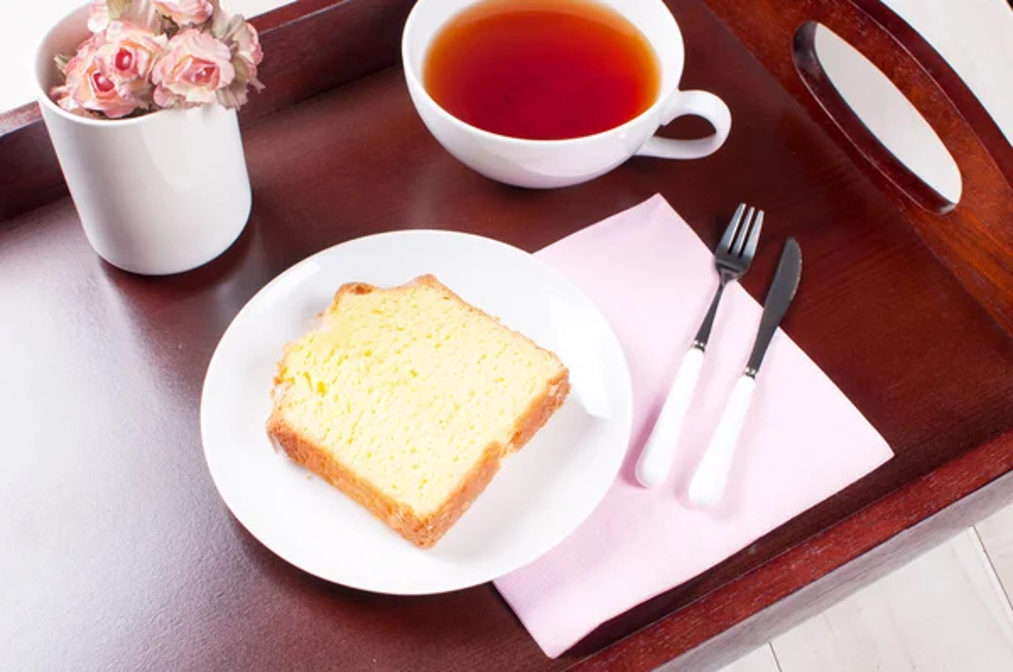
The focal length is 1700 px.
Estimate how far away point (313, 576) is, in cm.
67.9
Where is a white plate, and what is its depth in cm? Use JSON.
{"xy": [522, 478], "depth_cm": 69.6}
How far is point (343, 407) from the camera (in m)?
0.69
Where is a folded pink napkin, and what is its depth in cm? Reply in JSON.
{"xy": [767, 456], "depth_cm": 72.1}
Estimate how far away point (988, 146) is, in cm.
72.0
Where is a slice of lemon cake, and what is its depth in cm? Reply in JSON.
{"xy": [412, 401], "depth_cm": 69.6}
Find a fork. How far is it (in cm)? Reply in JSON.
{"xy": [693, 358], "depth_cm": 73.2}
